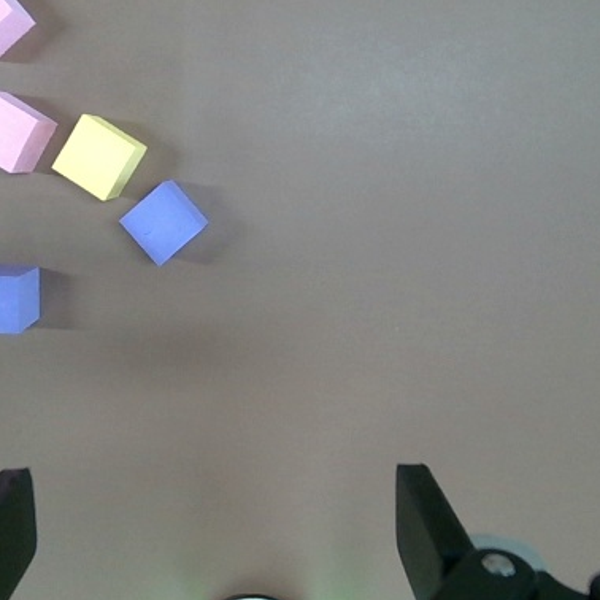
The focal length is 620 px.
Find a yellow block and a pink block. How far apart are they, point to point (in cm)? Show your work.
Yellow block: pixel (99, 159), depth ≈ 59.7 cm
Pink block: pixel (3, 130), depth ≈ 59.6 cm
Difference across the image ≈ 9.7 cm
Depth difference = 59.7 - 59.6 = 0.1 cm
Distance = sqrt(difference across the image^2 + depth difference^2) = sqrt(9.7^2 + 0.1^2) = 9.7 cm
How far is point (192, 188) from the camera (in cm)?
65.9
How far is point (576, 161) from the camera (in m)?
0.64
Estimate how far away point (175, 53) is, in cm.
63.7
